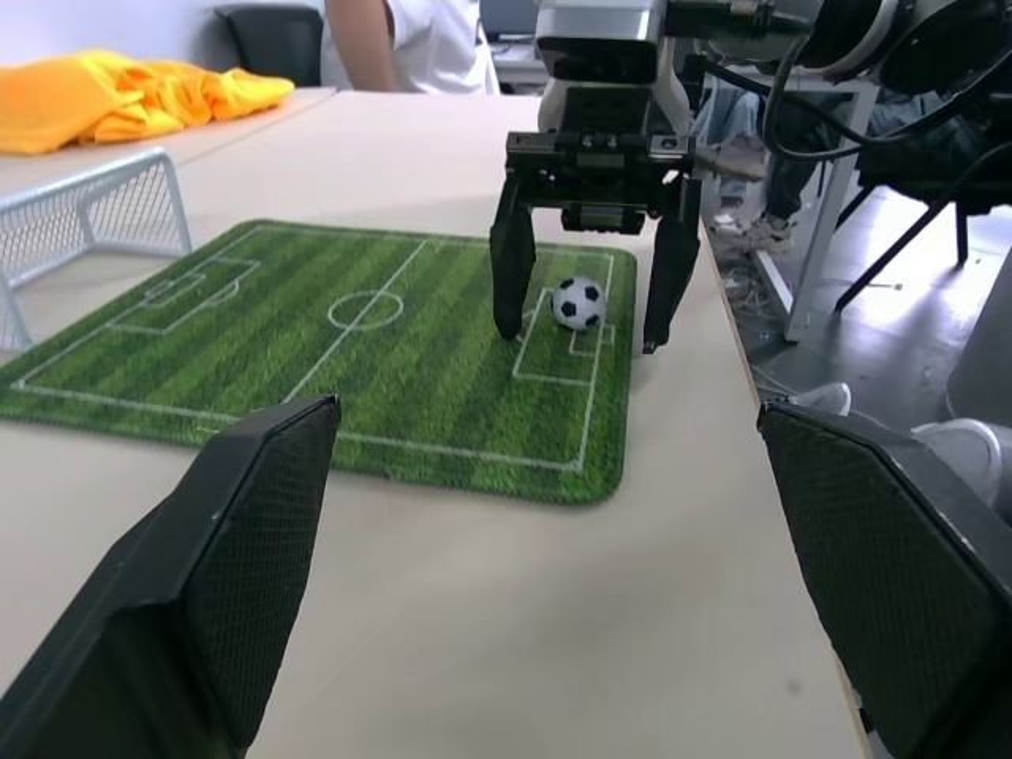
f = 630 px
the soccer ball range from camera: 10.0in
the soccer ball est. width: 0.9in
